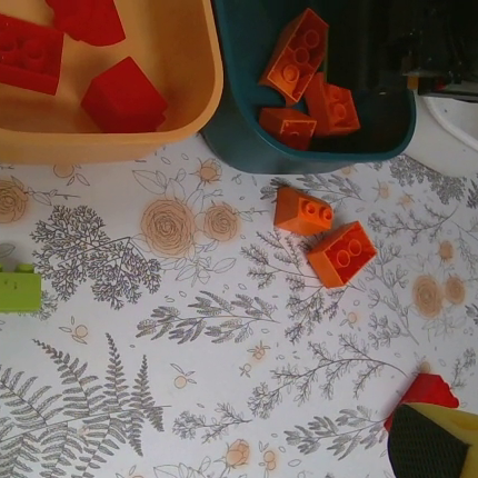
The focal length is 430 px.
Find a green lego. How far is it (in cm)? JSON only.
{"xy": [8, 290], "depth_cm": 22.0}
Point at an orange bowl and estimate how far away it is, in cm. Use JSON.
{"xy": [57, 139], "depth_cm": 20.6}
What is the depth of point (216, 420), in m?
0.291
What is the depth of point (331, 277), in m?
0.328
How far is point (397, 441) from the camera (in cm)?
9.0
